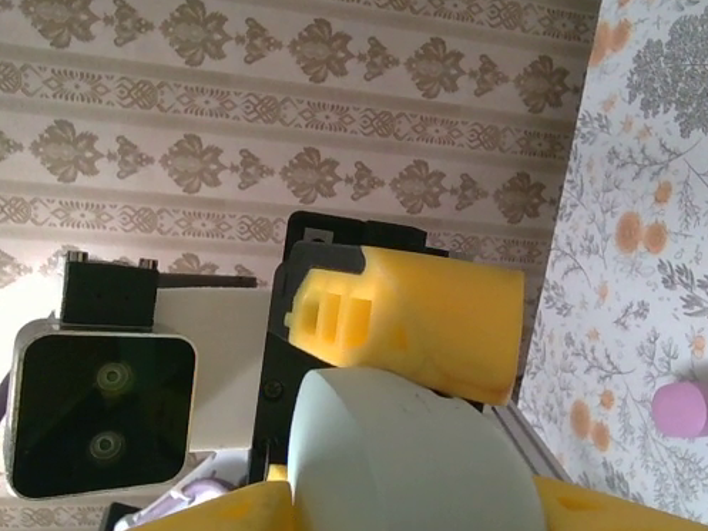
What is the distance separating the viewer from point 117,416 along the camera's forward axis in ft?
0.474

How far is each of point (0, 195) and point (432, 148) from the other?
499 mm

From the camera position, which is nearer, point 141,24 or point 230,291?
point 230,291

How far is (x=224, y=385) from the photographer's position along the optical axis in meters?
0.170

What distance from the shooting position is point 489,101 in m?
0.682

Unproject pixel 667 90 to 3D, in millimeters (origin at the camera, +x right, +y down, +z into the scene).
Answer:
(274, -154, 471)

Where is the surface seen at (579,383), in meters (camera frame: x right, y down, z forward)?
(0.241, 0.127, 0.575)

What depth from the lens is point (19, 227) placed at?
0.667 meters

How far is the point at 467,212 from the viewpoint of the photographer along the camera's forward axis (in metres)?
0.719

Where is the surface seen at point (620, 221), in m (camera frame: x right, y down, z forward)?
(0.259, -0.043, 0.525)

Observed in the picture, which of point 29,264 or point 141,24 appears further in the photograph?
point 29,264

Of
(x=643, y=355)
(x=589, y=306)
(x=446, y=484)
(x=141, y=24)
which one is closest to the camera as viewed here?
(x=446, y=484)

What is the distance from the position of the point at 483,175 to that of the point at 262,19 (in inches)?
12.49

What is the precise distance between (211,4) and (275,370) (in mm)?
571

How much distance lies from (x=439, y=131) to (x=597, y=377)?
34.4 cm

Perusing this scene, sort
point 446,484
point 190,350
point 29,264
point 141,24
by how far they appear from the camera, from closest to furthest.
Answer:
point 446,484
point 190,350
point 141,24
point 29,264

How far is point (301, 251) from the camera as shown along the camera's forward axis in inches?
5.49

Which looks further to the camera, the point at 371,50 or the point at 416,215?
the point at 416,215

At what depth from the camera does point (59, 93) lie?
63.4 centimetres

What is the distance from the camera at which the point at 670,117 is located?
46.4 cm

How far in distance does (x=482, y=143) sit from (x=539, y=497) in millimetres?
662

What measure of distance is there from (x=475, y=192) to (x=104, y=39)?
0.456 m

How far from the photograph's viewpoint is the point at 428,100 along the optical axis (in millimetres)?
674
